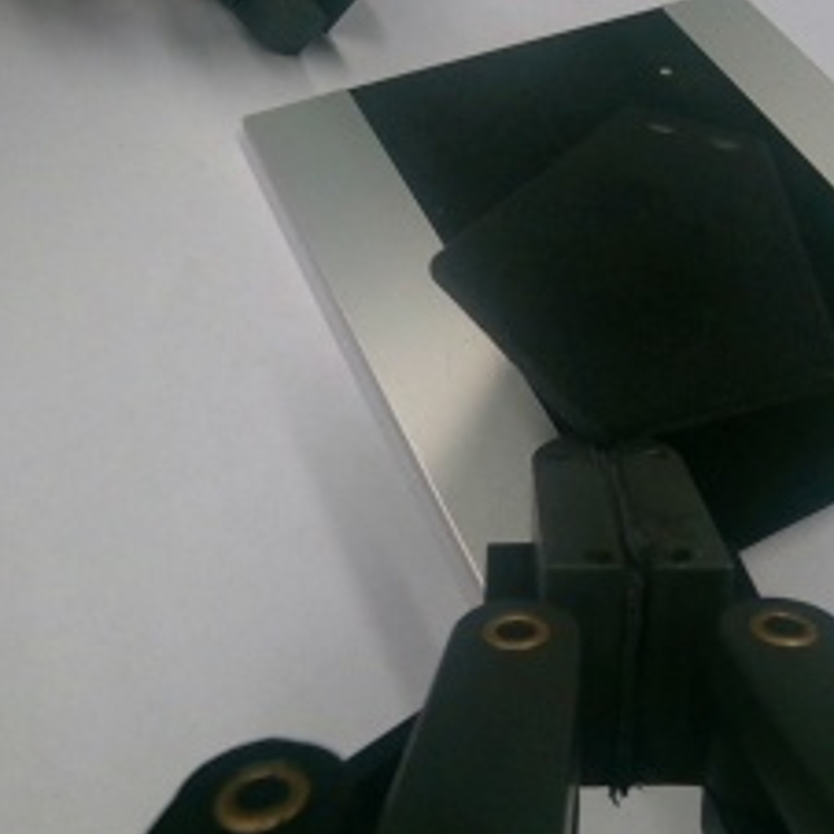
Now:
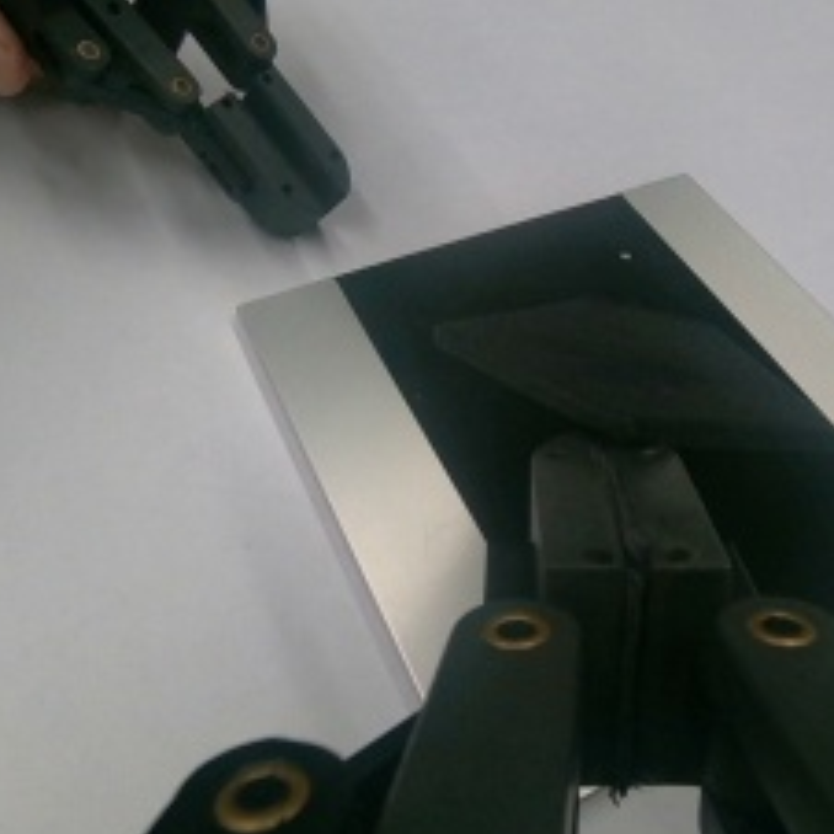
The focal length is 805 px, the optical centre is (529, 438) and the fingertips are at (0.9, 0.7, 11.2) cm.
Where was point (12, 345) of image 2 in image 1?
out of view
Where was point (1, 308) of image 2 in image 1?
out of view
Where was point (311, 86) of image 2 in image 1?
out of view
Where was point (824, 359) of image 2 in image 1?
out of view
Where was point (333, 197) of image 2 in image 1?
[338, 5]
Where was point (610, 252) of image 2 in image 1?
[649, 67]
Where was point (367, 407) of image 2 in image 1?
[387, 231]
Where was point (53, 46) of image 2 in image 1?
out of view
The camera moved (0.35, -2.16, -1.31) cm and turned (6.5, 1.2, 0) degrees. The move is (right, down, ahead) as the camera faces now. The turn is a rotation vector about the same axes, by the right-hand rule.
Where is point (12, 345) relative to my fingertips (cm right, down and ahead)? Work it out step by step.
Same point in image 1: out of view, so can't triangulate
Depth ≈ 21.7 cm
Right of the camera ≈ -14.1 cm
Down from the camera ≈ -2.5 cm
From the fingertips = (right, down, depth) - fingertips = (-14.1, -2.5, 21.7) - (0.9, 0.7, 11.2) = (-15.0, -3.2, 10.5) cm
Between the fingers? no
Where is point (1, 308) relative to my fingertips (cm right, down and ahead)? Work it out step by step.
Same point in image 1: out of view, so can't triangulate
Depth ≈ 22.4 cm
Right of the camera = (x - centre x) × depth / focal length = (1 - 529) × 22.4 / 805 = -14.7 cm
Down from the camera = (y - centre y) × depth / focal length = (308 - 438) × 22.4 / 805 = -3.6 cm
From the fingertips = (right, down, depth) - fingertips = (-14.7, -3.6, 22.4) - (0.9, 0.7, 11.2) = (-15.6, -4.3, 11.2) cm
Between the fingers? no
